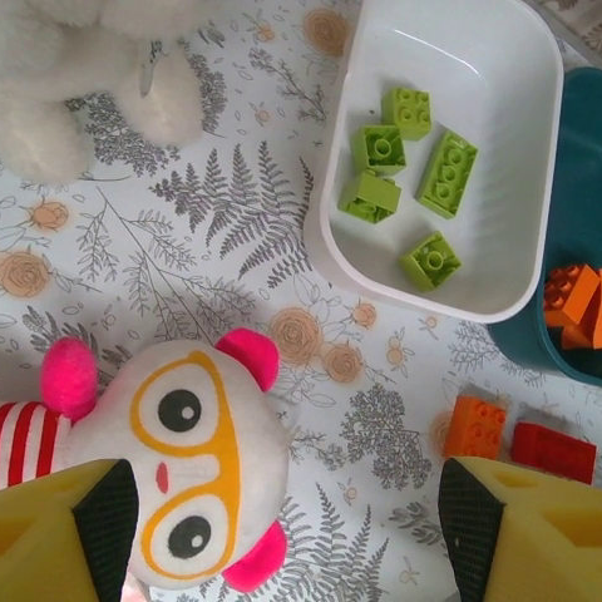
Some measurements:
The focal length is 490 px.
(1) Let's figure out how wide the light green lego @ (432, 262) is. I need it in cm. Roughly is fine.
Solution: In reality, the light green lego @ (432, 262) is 4 cm wide.
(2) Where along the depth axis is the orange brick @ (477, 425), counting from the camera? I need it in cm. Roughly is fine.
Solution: The distance from the camera to the orange brick @ (477, 425) is 35 cm.
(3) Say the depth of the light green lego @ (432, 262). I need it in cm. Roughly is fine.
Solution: The light green lego @ (432, 262) sits 36 cm from the camera.
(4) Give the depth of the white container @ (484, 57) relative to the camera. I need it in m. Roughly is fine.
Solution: The range from the camera to the white container @ (484, 57) is 0.39 m.
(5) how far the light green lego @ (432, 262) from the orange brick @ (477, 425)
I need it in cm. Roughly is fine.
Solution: The estimated distance from the orange brick @ (477, 425) to the light green lego @ (432, 262) is 12 cm.
